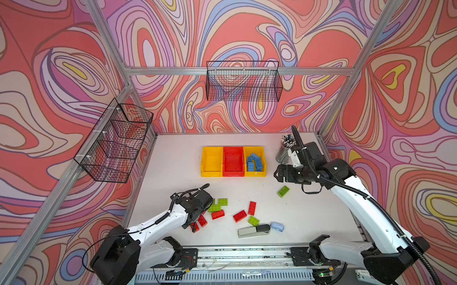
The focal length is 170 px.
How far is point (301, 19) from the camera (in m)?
0.791
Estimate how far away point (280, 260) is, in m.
0.744
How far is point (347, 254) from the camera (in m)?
0.530
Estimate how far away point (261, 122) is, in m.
1.237
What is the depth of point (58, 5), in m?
0.580
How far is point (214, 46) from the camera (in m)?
0.868
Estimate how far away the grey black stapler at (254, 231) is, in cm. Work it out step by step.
Real span ~ 15.4 cm
Edge pixels: (237, 234), (271, 228)
Span in the image = sqrt((271 - 237)**2 + (234 - 228)**2) = 35 px
Distance from the camera = focal length * real span / span in the image = 170 * 15.4 / 35 = 74.8 cm
